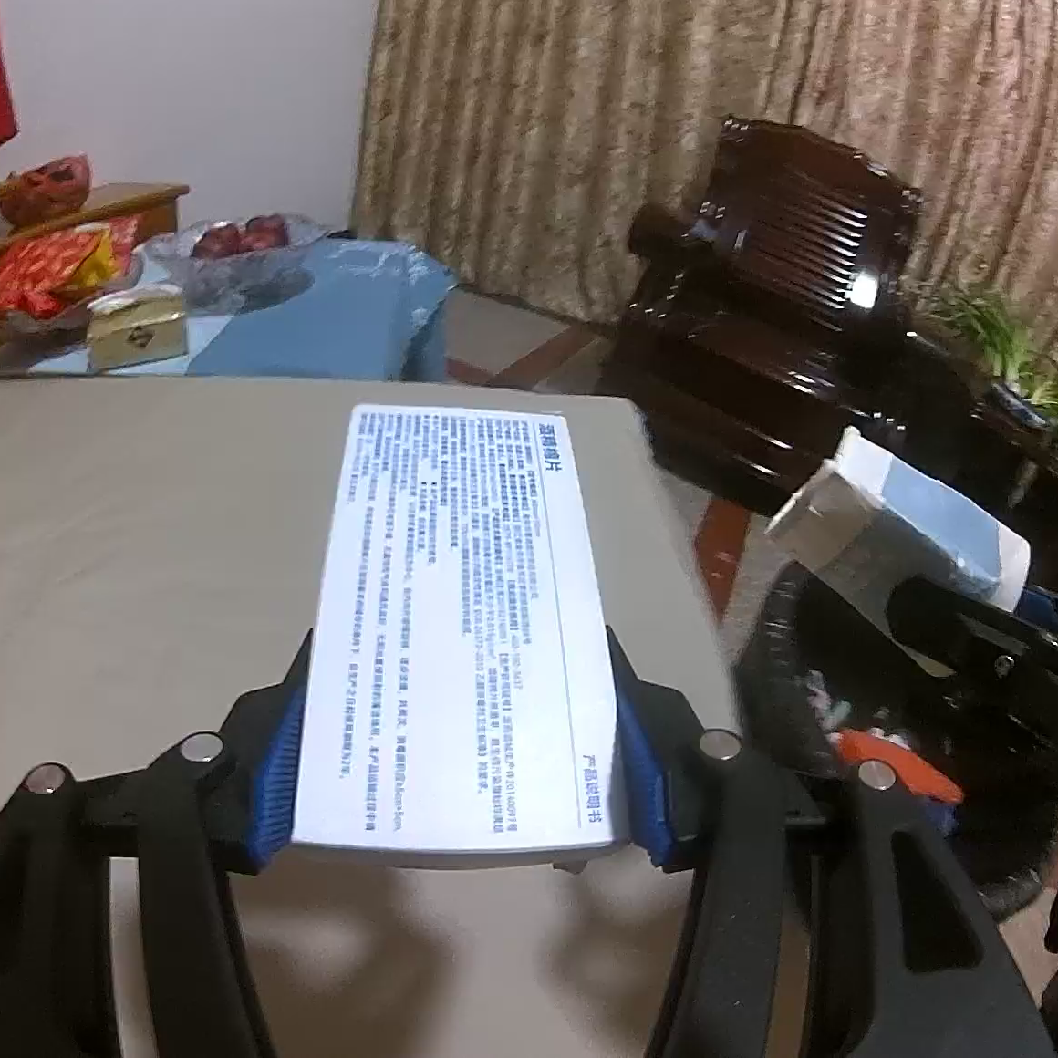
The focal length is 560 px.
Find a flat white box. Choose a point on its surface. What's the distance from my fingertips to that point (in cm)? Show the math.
Where the fingertips would meet: at (458, 640), depth ≈ 13.1 cm
Flat white box: at (464, 630), depth ≈ 9.9 cm
Ahead = object depth - fingertip depth = 9.9 - 13.1 = -3.2 cm
Right of the fingertips ≈ 0.1 cm
Down from the fingertips ≈ -1.0 cm
Total distance = √(ahead² + right² + down²) = √((-3.2)² + 0.1² + (-1.0)²) = 3.4 cm
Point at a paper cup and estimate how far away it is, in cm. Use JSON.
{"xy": [907, 530], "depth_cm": 11.5}
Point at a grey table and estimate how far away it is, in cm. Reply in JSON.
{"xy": [4, 566], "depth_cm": 30.7}
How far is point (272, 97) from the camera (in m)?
1.633
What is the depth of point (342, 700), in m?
0.089
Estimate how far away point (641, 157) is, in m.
1.694
